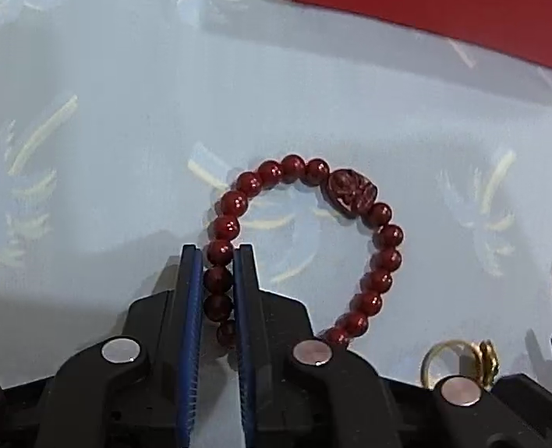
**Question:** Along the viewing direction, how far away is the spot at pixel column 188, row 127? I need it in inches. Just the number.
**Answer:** 5.6

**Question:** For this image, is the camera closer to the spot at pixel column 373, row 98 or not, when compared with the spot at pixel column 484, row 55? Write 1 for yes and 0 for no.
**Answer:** 1

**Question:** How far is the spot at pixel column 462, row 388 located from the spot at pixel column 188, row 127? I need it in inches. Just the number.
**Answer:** 4.3

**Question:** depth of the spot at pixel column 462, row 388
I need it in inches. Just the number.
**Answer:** 2.9

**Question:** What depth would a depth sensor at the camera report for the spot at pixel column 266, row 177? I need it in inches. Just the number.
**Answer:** 5.6

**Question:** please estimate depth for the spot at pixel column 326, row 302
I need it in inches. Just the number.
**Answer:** 5.4

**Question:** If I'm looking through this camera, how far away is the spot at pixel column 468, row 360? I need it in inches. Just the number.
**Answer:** 5.6

